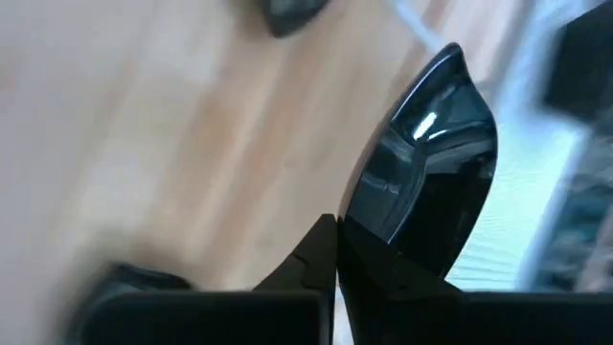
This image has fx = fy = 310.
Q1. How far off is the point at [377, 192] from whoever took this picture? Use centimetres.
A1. The depth of the point at [377, 192] is 11.6 cm.

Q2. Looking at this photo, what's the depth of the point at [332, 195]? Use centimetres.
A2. From the lens, the point at [332, 195] is about 31.2 cm away.

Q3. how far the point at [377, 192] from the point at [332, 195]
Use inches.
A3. The direct distance between the point at [377, 192] and the point at [332, 195] works out to 7.7 in.

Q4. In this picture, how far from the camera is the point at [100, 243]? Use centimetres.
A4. Along the camera's viewing axis, the point at [100, 243] is 19.4 cm out.

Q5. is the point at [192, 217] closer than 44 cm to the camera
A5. yes

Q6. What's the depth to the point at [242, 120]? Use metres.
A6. The point at [242, 120] lies at roughly 0.232 m from the camera.

